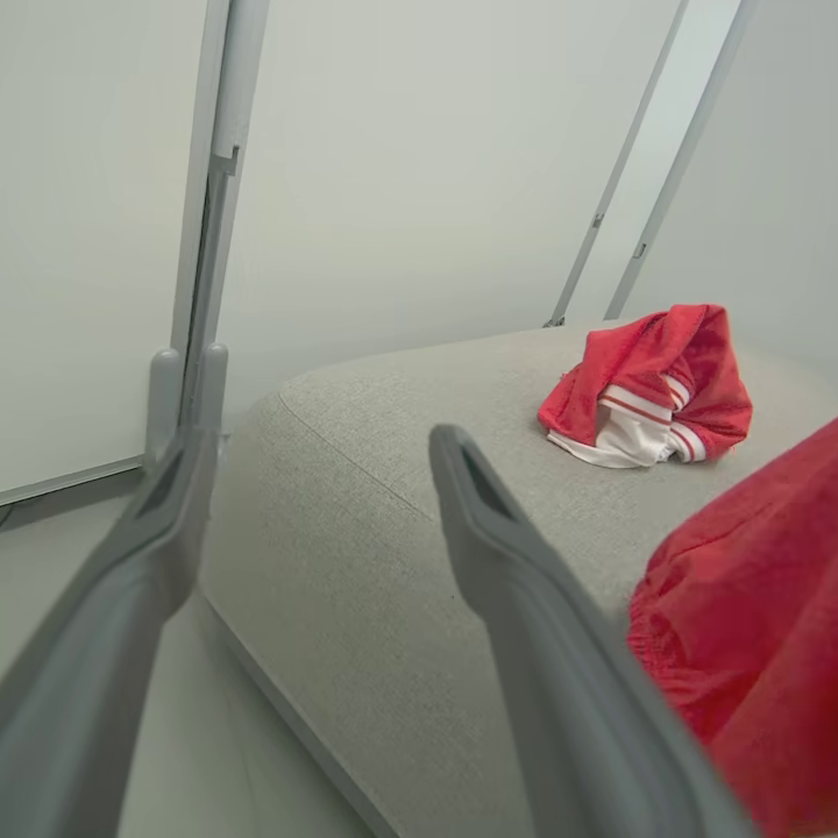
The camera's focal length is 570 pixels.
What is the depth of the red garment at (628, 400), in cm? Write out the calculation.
Physical size ≈ 15.4 cm
Endpoints: (542, 424), (737, 370)
Size in pixels = sqrt((737 - 542)^2 + (424 - 370)^2) = 202 px
Distance = focal length * physical size / size in pixels = 570 * 15.4 / 202 = 43.5 cm
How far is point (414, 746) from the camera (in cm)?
37.2
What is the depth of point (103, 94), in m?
0.55
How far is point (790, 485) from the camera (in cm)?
23.5
